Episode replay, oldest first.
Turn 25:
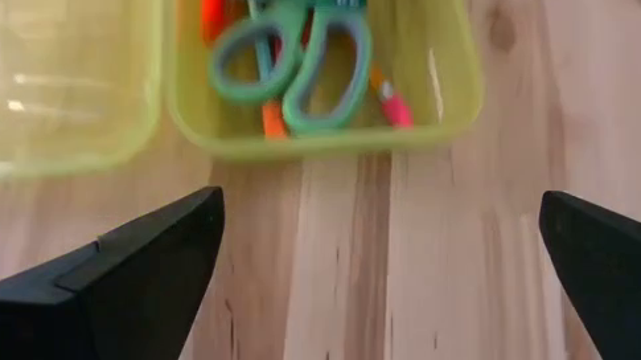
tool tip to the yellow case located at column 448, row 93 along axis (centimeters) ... 13.5
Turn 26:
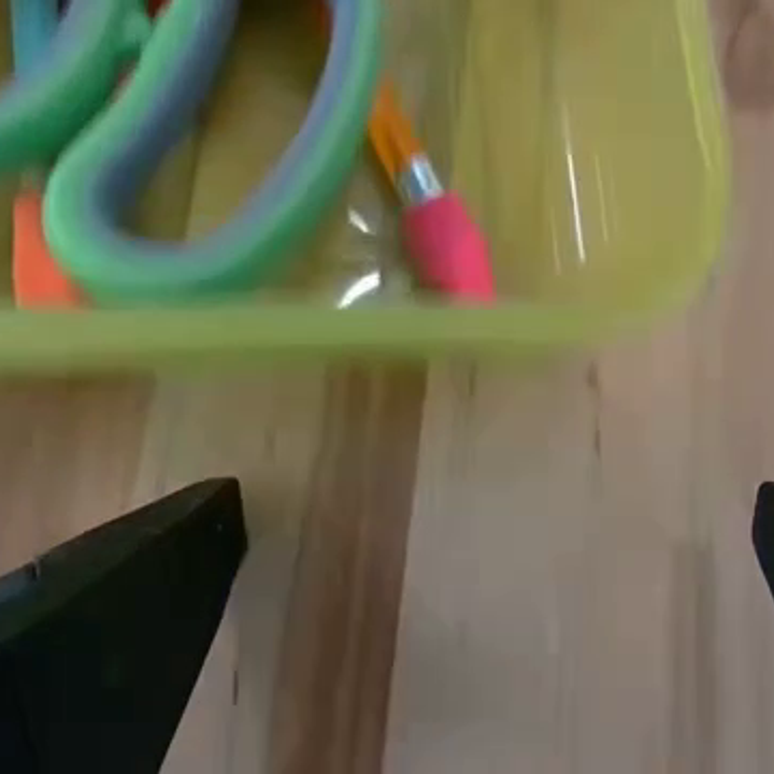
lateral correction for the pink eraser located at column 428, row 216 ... left
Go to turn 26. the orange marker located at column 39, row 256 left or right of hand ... left
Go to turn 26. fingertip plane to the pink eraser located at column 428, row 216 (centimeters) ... 2.4
